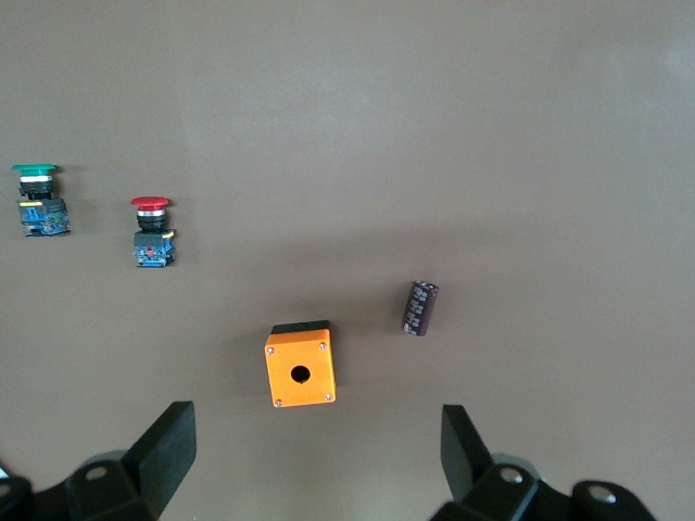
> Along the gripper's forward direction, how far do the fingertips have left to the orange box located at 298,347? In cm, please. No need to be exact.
About 30 cm.
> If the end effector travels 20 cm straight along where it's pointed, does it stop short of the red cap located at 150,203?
Yes.
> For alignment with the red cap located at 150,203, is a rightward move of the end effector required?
No.
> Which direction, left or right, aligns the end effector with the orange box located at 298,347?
Left.
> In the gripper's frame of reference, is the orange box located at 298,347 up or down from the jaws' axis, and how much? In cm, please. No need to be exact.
7 cm down.
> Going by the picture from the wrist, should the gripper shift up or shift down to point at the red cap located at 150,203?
Up.
